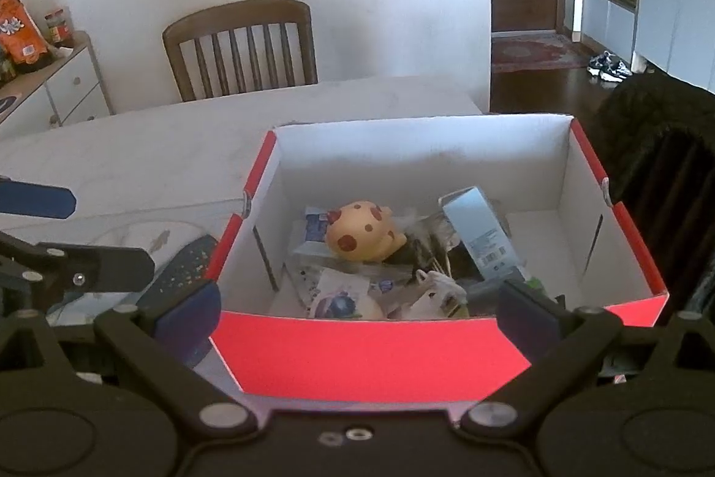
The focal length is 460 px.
1. The yellow spotted toy at pixel column 361, row 234: which way does the wooden chair at pixel column 242, row 47 have to move to get there, right or left?
A) right
B) left
A) right
2. To get to the wooden chair at pixel column 242, row 47 in this view, which way must the grey-blue carton at pixel column 478, row 228 slide, left or right?
A) right
B) left
B) left
3. Is the yellow spotted toy at pixel column 361, row 234 more than 3cm wide?
A) Yes
B) No
A) Yes
4. would the wooden chair at pixel column 242, row 47 travel farther from the camera or closer to it on its way to the grey-blue carton at pixel column 478, row 228?
A) farther
B) closer
B) closer
5. would the wooden chair at pixel column 242, row 47 travel farther from the camera or closer to it on its way to the yellow spotted toy at pixel column 361, row 234?
A) closer
B) farther
A) closer
